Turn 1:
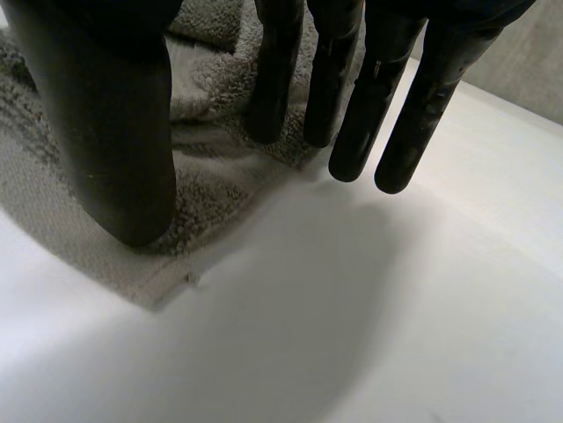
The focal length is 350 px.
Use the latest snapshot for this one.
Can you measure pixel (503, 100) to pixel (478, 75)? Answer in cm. 7.2 centimetres
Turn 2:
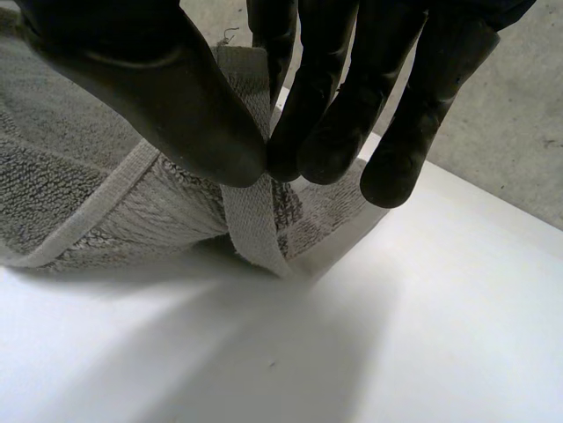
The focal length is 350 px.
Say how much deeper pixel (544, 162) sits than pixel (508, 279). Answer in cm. 22.8 centimetres
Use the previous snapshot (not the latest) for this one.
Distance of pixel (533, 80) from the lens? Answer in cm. 58.4 centimetres
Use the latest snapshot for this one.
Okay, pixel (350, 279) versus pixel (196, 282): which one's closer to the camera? pixel (196, 282)
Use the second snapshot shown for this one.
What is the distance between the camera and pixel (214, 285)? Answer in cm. 17.5 centimetres
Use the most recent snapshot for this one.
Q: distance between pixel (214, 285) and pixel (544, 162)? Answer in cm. 57.6 centimetres
